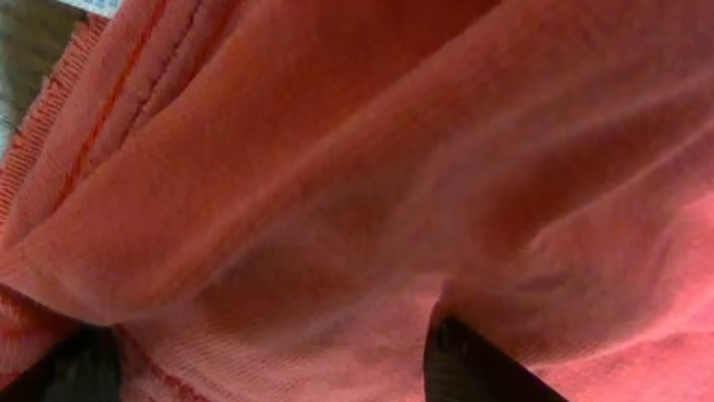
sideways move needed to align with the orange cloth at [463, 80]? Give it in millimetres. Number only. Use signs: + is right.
24
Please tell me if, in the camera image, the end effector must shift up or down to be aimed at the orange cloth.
up
